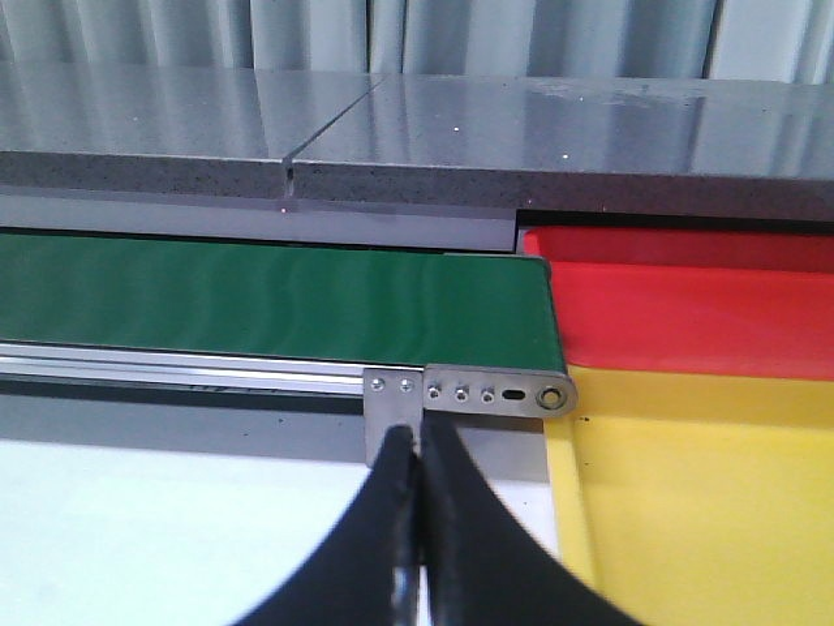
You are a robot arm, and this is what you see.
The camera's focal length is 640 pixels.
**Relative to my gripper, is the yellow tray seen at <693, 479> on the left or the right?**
My answer: right.

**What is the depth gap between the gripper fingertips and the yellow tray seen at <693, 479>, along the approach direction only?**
I'd say 20.6cm.

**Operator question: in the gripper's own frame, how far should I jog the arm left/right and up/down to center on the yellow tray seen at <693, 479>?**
It's 15.3cm right and 15.1cm down in the gripper's frame.

